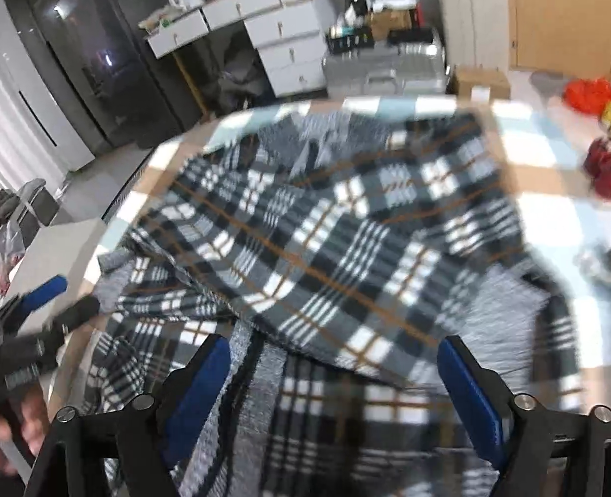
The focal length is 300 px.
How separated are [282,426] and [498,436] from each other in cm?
18.3

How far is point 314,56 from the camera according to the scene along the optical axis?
1.117 m

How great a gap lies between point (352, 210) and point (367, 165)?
0.070m

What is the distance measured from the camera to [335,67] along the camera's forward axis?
37.24 inches

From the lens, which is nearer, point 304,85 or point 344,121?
point 344,121

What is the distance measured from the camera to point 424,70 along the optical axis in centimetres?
84.1

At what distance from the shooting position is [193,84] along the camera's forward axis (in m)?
1.422

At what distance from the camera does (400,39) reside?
2.741 ft

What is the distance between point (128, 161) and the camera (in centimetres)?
181.4

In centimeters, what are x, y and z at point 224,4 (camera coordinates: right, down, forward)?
(-37.8, -103.4, 95.3)

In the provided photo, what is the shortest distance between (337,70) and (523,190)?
923 millimetres

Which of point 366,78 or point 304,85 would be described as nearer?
point 366,78

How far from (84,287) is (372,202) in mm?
434

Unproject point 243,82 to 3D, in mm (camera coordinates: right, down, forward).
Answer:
(-328, -830, 1346)

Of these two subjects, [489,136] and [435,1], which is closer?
[489,136]

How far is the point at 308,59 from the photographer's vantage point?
3.730 ft

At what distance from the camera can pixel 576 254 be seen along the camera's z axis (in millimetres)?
182
